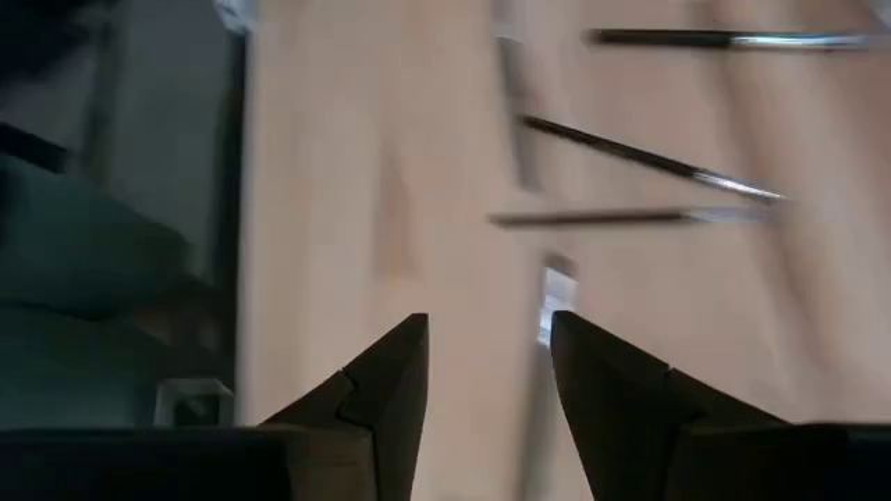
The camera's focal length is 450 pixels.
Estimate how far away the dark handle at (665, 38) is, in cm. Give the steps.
Physical size ≈ 7.9 cm
Edges: (586, 36), (732, 40)
Size in the image = sqrt((732 - 586)^2 + (40 - 36)^2) = 146 px
Depth = focal length * physical size / size in the image = 450 * 7.9 / 146 = 24.3 cm
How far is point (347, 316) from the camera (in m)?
0.283
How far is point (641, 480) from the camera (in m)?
0.067
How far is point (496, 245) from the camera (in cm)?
26.3
